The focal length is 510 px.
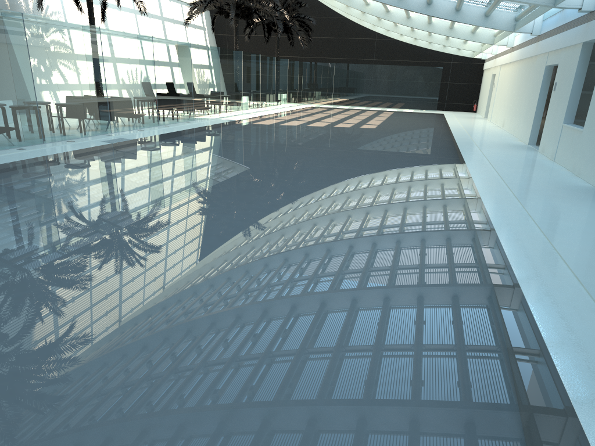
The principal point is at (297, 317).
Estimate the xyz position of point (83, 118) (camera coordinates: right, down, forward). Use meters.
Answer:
(-5.53, -5.14, 13.12)

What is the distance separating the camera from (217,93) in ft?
69.5

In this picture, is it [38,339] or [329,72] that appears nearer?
[38,339]

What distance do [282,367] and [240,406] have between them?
0.49 m

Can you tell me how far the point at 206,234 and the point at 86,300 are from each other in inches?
81.9

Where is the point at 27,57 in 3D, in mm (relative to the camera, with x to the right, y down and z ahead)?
(-5872, -5660, 11021)

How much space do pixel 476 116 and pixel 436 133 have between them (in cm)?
1316

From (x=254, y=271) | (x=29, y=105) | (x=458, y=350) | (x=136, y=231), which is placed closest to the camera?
(x=458, y=350)

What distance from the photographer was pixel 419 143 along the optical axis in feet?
51.6

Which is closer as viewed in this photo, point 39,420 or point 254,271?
point 39,420

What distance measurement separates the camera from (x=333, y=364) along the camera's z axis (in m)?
3.28

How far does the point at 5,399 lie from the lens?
9.18 feet

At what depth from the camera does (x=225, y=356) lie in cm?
332

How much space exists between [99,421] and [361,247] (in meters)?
3.68

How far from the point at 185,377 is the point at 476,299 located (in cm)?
262

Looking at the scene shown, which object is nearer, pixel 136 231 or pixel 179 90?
pixel 136 231

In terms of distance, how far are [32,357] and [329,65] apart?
35.5 meters

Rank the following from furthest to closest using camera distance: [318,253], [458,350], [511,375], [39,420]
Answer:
1. [318,253]
2. [458,350]
3. [511,375]
4. [39,420]

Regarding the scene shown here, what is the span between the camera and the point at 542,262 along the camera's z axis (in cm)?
534

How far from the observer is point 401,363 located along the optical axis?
10.9 feet

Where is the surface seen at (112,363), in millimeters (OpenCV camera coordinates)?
(-1164, 290, 3186)

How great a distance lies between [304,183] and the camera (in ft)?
29.3

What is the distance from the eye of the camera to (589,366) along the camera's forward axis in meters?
3.37
